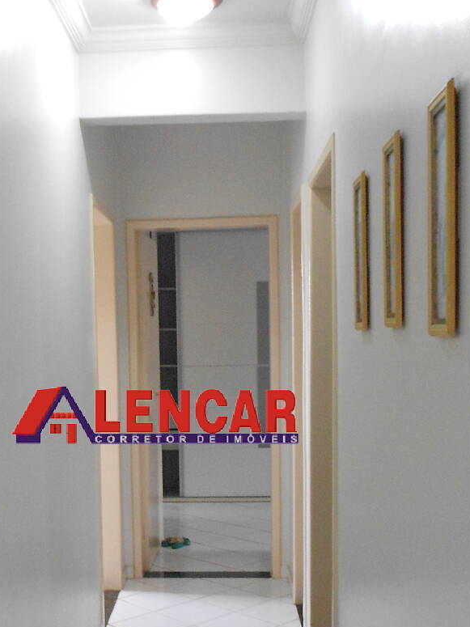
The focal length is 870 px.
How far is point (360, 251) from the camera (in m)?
2.255
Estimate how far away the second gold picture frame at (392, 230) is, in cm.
181.8
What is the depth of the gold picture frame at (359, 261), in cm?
226.4
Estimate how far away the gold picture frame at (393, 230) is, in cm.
181.8
